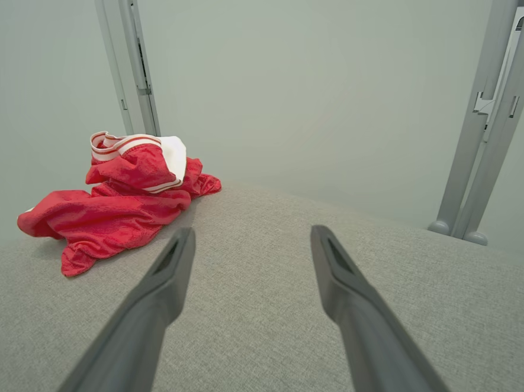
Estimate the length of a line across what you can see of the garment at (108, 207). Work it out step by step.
Physical size ~ 21.3 cm
Endpoints: (63, 251), (180, 139)
Apparent size = sqrt((180 - 63)**2 + (251 - 139)**2) = 162 px
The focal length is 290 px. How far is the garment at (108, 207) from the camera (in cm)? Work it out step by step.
Distance from the camera = focal length * physical size / apparent size = 290 * 21.3 / 162 = 38.1 cm
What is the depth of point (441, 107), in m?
0.542
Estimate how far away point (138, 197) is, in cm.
36.4
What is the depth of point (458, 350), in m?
0.210
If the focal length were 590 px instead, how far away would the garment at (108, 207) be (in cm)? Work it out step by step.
Distance from the camera = focal length * physical size / apparent size = 590 * 21.3 / 162 = 77.6 cm
